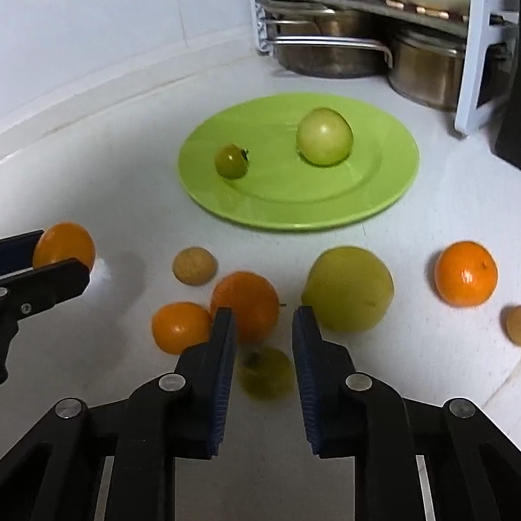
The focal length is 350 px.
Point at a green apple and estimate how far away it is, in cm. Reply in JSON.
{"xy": [324, 143], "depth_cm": 28.0}
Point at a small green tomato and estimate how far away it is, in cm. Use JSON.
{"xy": [232, 161], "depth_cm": 28.9}
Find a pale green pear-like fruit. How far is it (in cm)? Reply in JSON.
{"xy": [348, 289], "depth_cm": 16.8}
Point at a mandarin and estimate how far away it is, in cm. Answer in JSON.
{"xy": [467, 273], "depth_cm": 17.4}
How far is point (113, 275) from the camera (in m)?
0.242
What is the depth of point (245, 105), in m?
0.378
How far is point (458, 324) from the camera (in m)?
0.184
